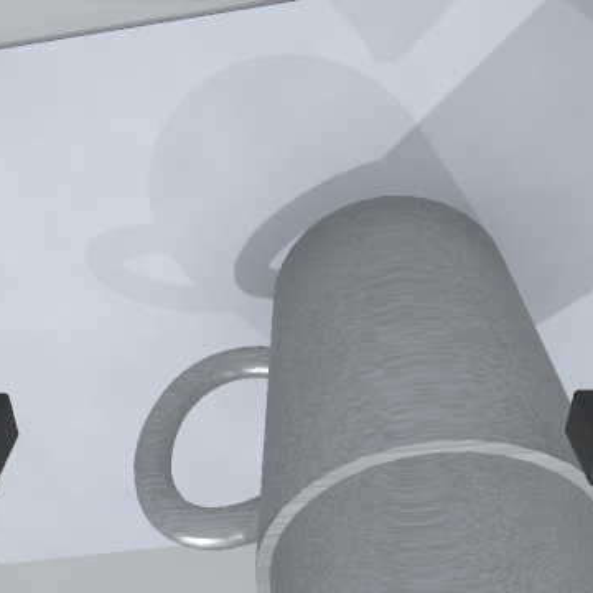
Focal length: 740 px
> Compute the left/right, up/down and forward/back components of the move to the surface at (501,514), in the hand frame. I need it in mm. Leave out the unit. Use signs: + is left and down and forward.
[-58, 71, 38]
> Give the depth of the surface at (84,353) relative to the camera. I need it in mm. Leave out the unit.
265
> Looking down the gripper's axis, how far ahead of the tips is the surface at (111,172) in mm? Leave out the unit.
109
